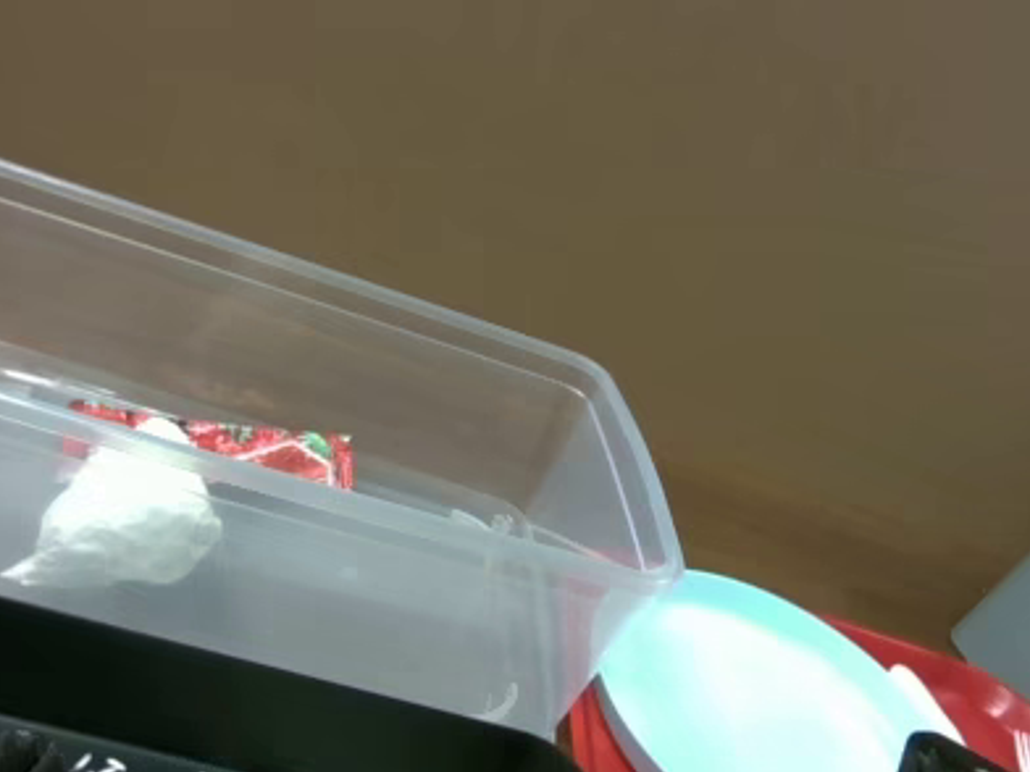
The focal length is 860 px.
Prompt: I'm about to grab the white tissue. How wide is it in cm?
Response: 5.3 cm

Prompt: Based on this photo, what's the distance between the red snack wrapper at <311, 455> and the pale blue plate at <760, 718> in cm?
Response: 24.7 cm

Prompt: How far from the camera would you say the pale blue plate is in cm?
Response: 39.5 cm

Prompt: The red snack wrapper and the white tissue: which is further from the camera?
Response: The red snack wrapper

